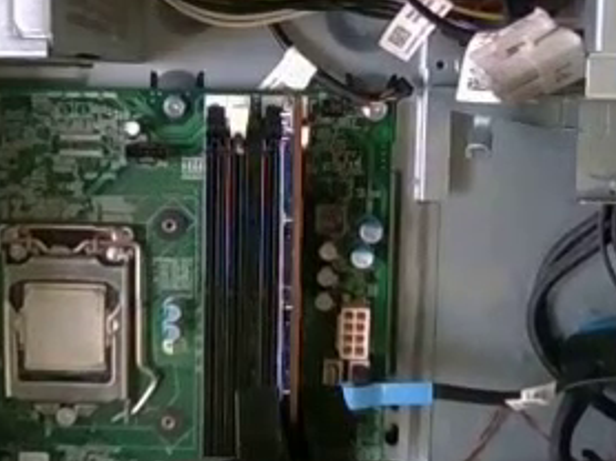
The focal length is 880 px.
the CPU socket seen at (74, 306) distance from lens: 320 mm.
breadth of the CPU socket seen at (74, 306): 50 mm.
